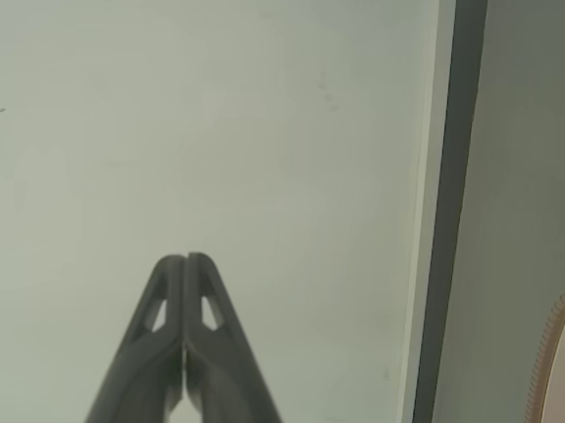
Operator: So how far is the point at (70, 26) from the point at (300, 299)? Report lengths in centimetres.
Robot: ~42.6 centimetres.
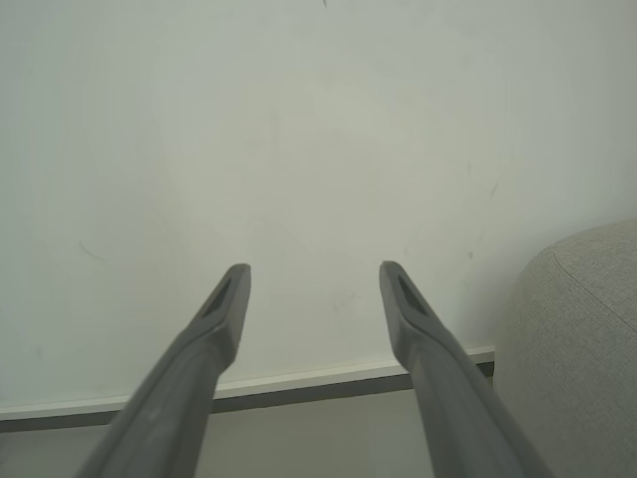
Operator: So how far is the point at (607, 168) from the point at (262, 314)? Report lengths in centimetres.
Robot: ~47.4 centimetres.
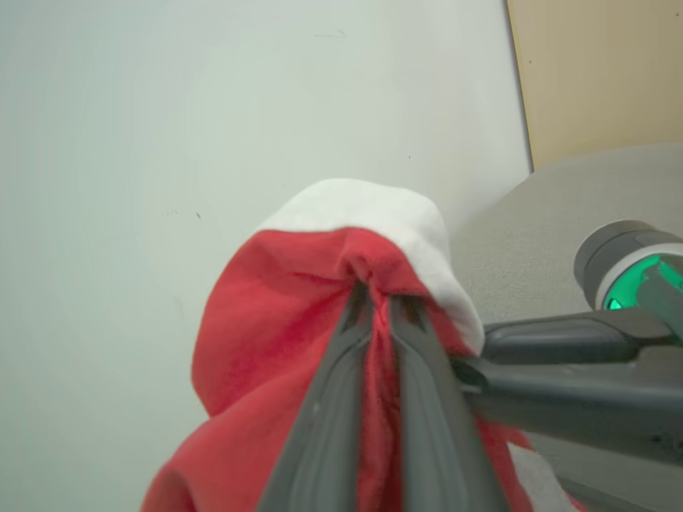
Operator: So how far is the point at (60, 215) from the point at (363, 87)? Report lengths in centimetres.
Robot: ~52.6 centimetres.
